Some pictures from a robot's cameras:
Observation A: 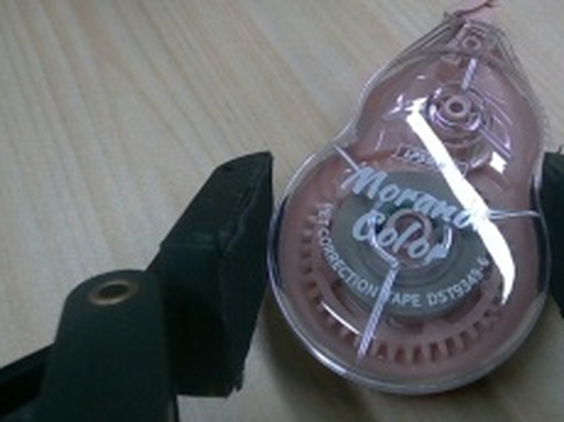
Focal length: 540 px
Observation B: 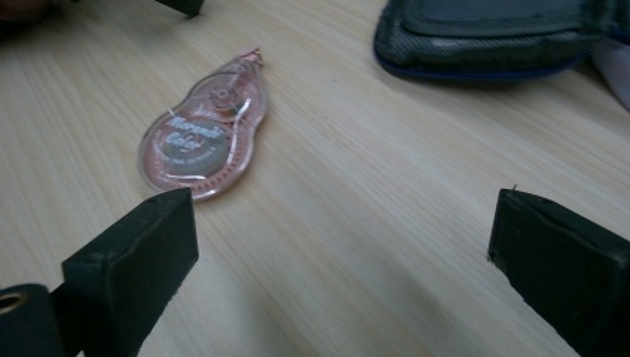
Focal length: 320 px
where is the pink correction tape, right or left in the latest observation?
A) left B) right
A)

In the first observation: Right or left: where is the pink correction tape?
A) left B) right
B)

